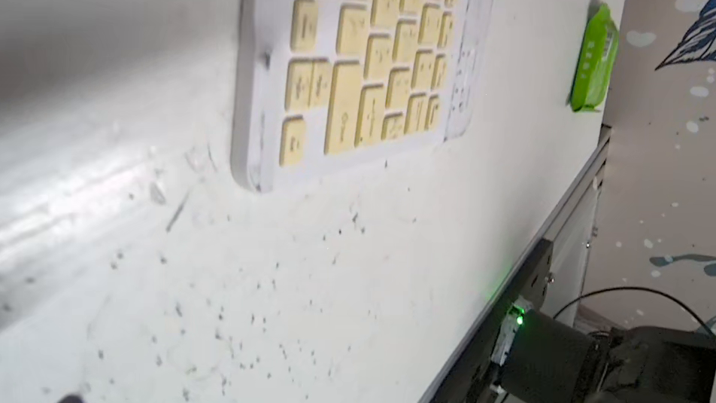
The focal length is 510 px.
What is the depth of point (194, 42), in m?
0.125
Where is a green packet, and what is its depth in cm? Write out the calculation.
Position in the image: (599, 41)
Edge pixels: (584, 111), (608, 6)
Apparent size = √((608 − 584)² + (111 − 6)²) = 108 px
True size ≈ 8.2 cm
Depth = focal length × true size / apparent size = 510 × 8.2 / 108 = 38.7 cm
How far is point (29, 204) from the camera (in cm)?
10.4
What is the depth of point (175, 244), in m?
0.135
